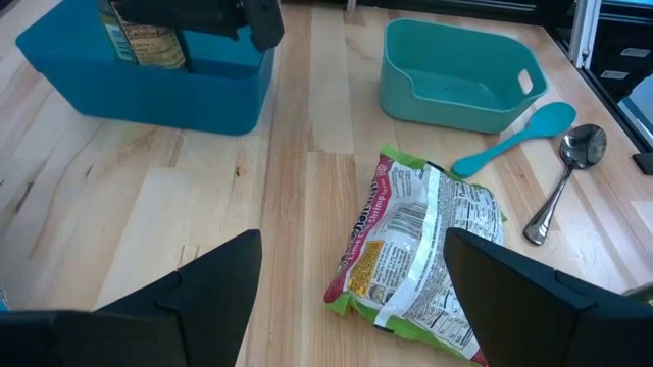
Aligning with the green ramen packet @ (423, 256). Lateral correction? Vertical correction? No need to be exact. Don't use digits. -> Right five centimetres; down five centimetres.
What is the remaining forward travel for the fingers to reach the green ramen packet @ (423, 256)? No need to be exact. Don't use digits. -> Eight centimetres.
